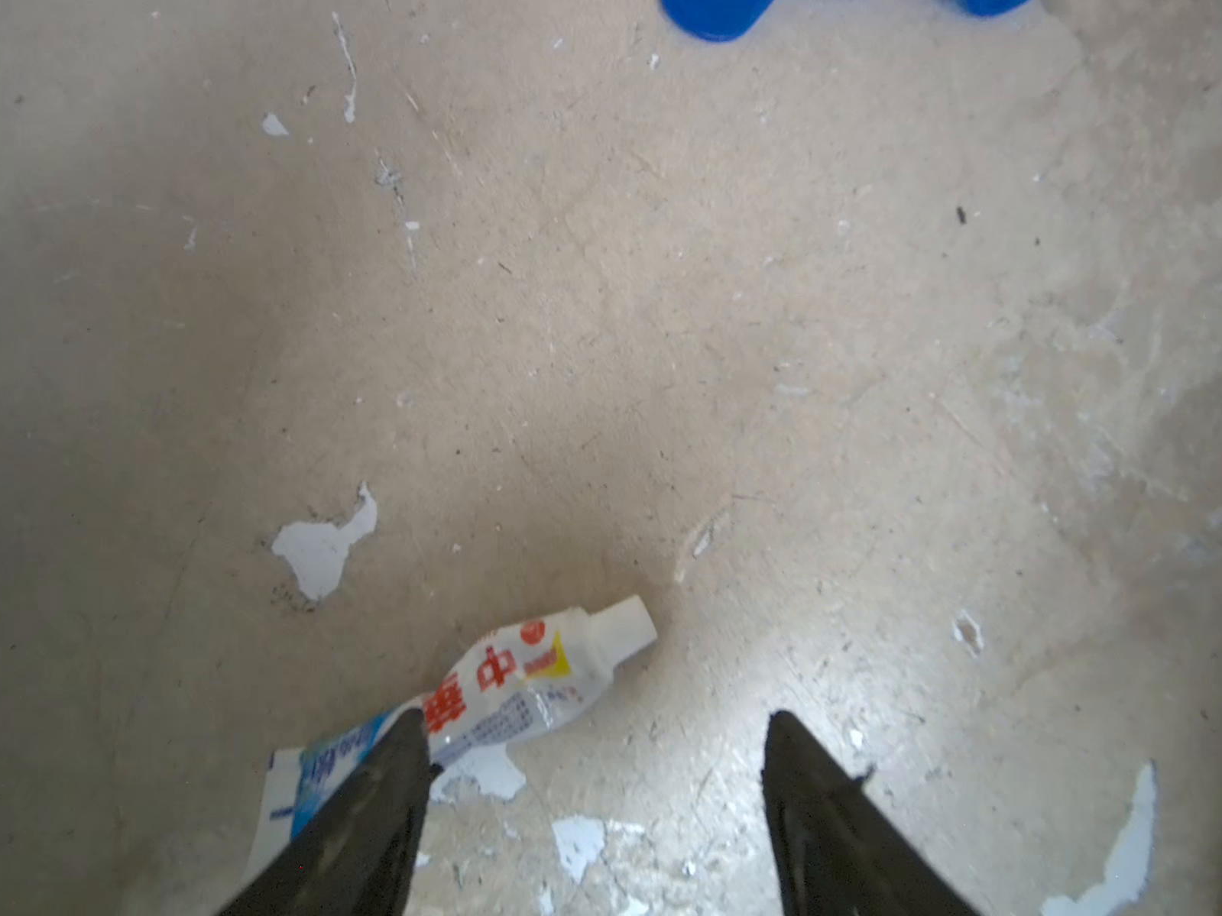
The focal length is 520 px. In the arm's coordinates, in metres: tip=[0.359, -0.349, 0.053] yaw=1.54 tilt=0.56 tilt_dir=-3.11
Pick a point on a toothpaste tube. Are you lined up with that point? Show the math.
Toothpaste tube: at (510, 697)
Where the gripper would land: (601, 692)
Gap right in the picture ≈ -0.022 m
Gap up in the picture ≈ -0.002 m
Picture right, in the arm's axes = (cos(yaw), sin(yaw)) = (cos(1.54), sin(1.54)) = (0.031, 1.000)
Picture up, in the arm's axes = (-sin(yaw), cos(yaw)) = (-1.000, 0.031)
Move = gap right · picture right + gap up · picture up = -0.022 · (0.031, 1.000) + (-0.002) · (-1.000, 0.031) = (0.001, -0.022) m
Goal = tip + move = (0.359, -0.349) + (0.001, -0.022) = (0.360, -0.371) m
Distance to move = √(0.001² + (-0.022)²) = 0.022 m
Lined up (within 0.02 m)? 0.022 ≥ 0.02, so no
